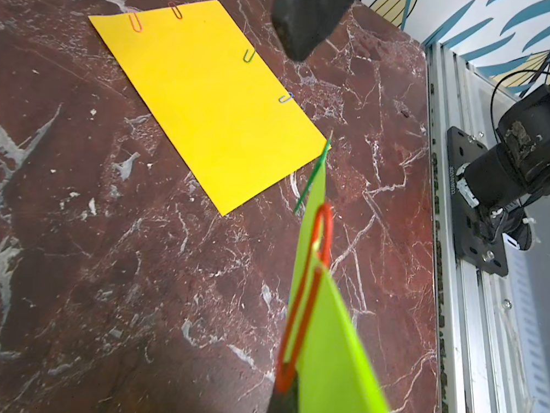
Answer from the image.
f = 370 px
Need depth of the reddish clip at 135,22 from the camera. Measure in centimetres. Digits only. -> 35
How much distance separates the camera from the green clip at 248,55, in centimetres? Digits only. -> 40
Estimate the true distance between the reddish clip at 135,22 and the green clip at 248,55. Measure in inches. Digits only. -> 5
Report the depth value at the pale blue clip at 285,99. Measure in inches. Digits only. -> 16
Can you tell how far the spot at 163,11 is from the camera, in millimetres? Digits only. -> 377
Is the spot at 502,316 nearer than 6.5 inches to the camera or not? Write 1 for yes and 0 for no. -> 0
